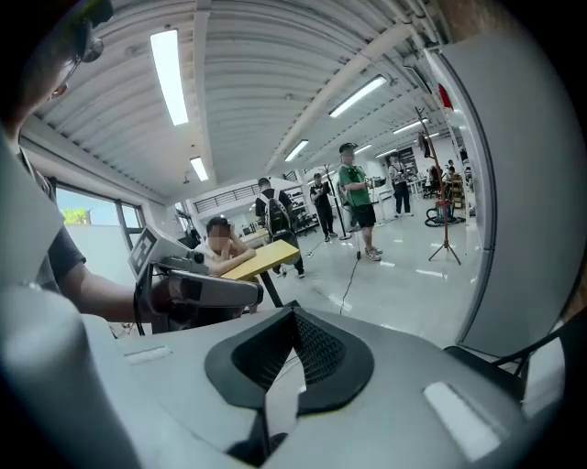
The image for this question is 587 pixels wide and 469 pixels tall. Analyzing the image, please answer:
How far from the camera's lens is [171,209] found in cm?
321.7

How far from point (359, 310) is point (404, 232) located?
190.2 cm

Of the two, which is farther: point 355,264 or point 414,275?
point 355,264

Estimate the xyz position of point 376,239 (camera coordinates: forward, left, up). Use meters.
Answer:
(2.320, -1.504, -0.054)

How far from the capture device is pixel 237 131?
209.5 centimetres

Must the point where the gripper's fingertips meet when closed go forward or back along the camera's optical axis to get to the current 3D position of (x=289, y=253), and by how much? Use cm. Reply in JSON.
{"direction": "forward", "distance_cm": 87.0}

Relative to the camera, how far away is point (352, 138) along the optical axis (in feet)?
11.50

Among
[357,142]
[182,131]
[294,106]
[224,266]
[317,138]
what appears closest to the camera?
[224,266]

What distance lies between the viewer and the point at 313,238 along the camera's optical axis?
3.70 meters

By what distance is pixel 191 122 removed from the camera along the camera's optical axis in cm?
126.4

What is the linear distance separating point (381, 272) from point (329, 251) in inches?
48.11

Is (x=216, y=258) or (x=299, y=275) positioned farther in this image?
(x=299, y=275)

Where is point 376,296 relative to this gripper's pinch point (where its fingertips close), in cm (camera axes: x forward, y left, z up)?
(104.9, -79.4, -51.7)

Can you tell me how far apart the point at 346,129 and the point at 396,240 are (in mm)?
3014

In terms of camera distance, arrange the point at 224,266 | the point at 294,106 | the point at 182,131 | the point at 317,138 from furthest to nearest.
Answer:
the point at 317,138 → the point at 294,106 → the point at 182,131 → the point at 224,266

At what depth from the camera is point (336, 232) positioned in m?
3.56

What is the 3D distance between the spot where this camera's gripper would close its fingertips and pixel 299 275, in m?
2.10

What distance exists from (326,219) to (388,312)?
104.37 inches

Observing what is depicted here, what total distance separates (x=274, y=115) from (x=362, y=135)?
9.474ft

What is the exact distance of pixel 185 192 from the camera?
322.6 cm

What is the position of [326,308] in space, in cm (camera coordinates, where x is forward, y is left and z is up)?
(128.9, -32.4, -71.9)

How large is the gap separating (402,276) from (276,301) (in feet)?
4.28

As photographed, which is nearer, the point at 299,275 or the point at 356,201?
the point at 356,201

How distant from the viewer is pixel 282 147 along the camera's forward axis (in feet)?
9.96

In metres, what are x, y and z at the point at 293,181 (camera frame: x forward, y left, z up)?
(4.316, -0.008, 1.769)

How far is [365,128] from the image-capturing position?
120.34 inches

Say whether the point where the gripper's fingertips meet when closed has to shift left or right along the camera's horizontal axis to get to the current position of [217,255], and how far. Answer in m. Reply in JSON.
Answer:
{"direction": "left", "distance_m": 0.627}
